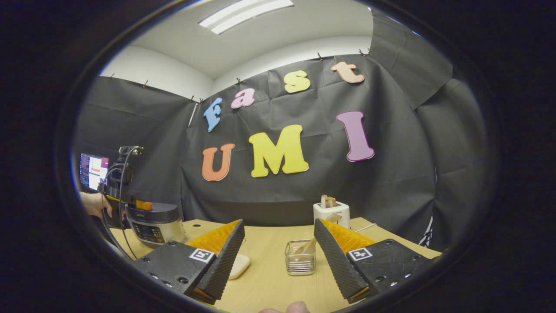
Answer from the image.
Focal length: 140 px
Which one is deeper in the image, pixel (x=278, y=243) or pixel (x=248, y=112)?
Pixel (x=248, y=112).
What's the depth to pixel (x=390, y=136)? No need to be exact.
Approximately 56 centimeters.
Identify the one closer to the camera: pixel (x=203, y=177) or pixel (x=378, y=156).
Pixel (x=378, y=156).
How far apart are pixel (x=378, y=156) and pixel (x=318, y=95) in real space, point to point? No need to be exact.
Approximately 55 centimeters.
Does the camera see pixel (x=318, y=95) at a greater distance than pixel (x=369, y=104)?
Yes.
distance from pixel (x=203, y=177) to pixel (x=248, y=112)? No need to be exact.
Approximately 67 centimeters.
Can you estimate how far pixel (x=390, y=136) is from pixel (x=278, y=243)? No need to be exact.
Approximately 82 centimeters.
